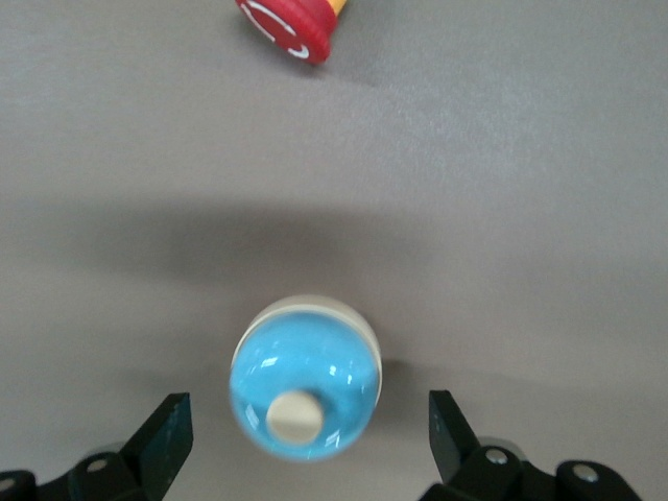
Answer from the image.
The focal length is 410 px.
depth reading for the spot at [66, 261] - 17.9 cm.
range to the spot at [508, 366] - 17.9 cm.
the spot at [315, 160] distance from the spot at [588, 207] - 11.3 cm.
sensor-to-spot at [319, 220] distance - 17.1 cm.
